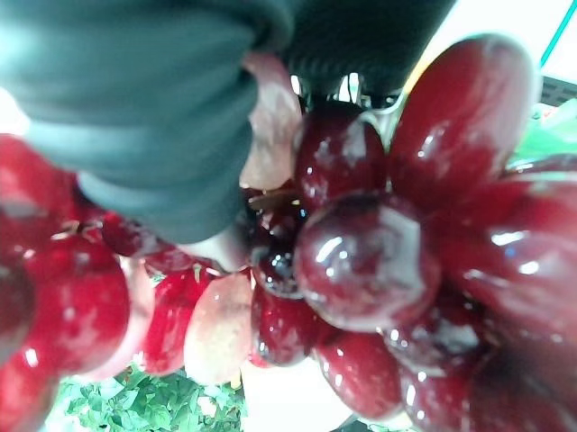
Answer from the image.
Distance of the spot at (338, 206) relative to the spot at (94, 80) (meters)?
roughly 0.048 meters
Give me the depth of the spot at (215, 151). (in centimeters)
roughly 5.4 centimeters
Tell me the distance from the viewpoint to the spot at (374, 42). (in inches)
roughly 2.7 inches
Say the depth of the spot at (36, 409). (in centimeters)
roughly 7.4 centimeters
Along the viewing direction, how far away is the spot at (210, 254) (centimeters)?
roughly 7.7 centimeters
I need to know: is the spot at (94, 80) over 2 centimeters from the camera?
yes
